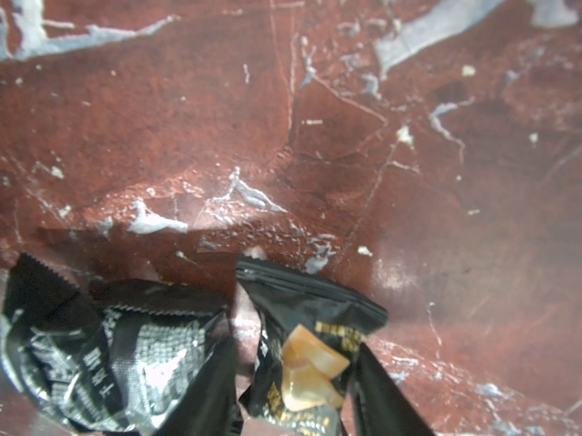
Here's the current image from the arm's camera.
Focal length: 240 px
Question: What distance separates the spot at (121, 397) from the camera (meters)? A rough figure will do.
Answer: I'd estimate 0.09 m.

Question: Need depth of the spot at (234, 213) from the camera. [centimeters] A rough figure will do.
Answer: About 9 cm.

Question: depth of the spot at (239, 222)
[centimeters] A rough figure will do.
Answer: The camera is 10 cm from the spot at (239, 222).

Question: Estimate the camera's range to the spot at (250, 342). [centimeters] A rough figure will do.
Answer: That's 12 cm.

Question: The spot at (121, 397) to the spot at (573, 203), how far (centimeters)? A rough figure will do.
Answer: About 17 cm.

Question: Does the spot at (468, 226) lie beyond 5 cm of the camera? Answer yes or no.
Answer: Yes.

